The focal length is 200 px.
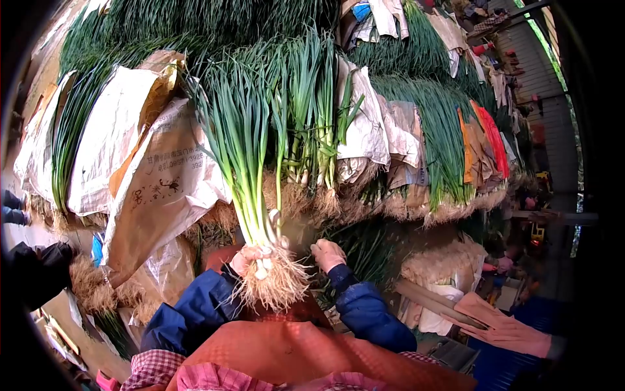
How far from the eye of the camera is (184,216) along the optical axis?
506mm

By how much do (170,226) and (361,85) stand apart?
850 millimetres

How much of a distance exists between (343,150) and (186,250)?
1.006 metres

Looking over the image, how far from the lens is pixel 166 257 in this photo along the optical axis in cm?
89.8

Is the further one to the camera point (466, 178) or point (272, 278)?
point (466, 178)

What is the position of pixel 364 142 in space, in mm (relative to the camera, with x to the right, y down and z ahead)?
(179, -133, 608)

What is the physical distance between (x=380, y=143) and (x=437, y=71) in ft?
4.717

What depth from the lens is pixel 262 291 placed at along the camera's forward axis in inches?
11.97

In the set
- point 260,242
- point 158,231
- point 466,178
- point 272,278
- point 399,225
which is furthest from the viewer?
point 399,225

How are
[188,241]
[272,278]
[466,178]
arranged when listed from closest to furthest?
[272,278]
[466,178]
[188,241]

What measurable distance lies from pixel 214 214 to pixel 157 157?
0.261 m

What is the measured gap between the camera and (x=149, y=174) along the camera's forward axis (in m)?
0.406

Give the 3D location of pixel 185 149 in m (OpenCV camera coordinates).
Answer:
(-0.384, -0.110, 0.540)

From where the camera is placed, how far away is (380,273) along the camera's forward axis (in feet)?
4.604

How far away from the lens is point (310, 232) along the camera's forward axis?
1.136 meters

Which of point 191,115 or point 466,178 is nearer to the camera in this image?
point 191,115

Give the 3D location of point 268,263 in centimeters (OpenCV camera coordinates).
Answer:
(-7.0, 14.0, 33.0)

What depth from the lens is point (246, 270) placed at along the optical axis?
0.327 meters

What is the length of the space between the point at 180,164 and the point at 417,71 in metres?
1.661

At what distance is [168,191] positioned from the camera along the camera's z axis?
19.07 inches

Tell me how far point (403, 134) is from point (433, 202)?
1.404ft

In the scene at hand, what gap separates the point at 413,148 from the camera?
0.752m

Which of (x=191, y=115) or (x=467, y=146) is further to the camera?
(x=467, y=146)
